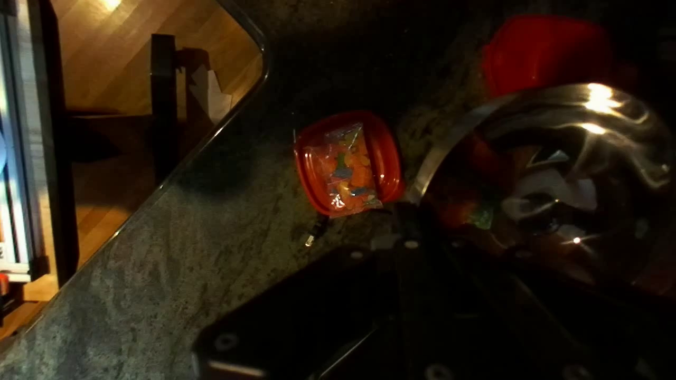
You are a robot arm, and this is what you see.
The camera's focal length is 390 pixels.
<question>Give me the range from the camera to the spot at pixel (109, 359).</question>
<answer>66.9cm</answer>
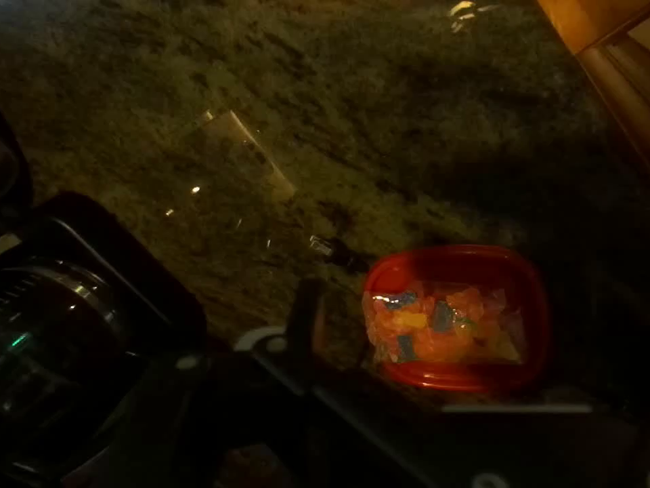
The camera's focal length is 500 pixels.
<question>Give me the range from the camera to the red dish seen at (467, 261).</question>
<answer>39.3cm</answer>
